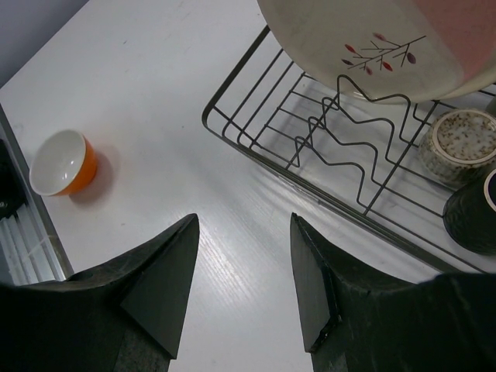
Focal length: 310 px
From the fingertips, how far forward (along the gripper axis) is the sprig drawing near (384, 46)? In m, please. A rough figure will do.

~0.20 meters.

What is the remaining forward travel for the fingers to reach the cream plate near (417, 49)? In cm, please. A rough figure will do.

~18 centimeters.

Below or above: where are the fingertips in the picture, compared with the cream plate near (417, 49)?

Below.

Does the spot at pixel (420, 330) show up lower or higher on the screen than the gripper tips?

Lower.

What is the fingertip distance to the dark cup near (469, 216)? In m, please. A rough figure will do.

~0.22 meters.

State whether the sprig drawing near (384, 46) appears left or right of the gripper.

Right.

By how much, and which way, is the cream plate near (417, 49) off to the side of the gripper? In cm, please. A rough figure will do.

15 centimeters to the right.

